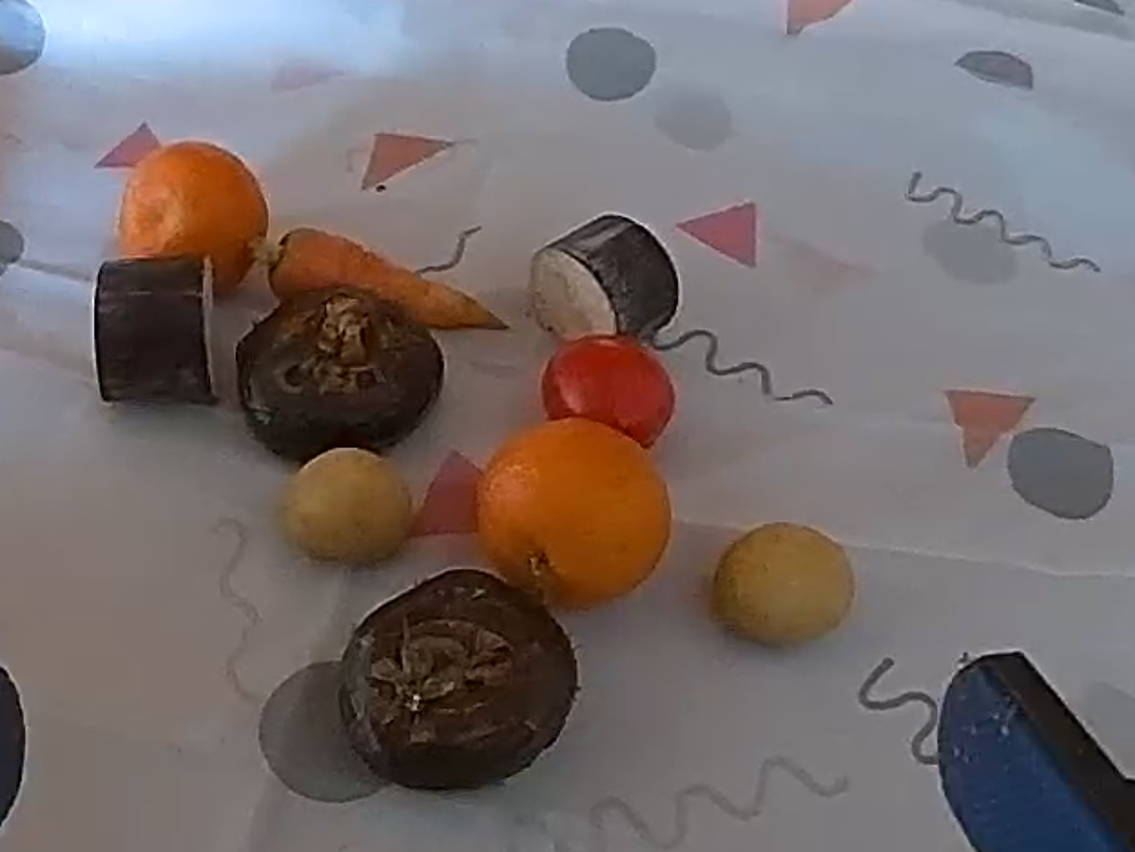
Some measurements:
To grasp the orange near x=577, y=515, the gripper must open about 38mm.
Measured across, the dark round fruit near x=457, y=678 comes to 45mm.
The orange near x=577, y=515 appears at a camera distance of 214mm.
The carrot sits 277mm from the camera.
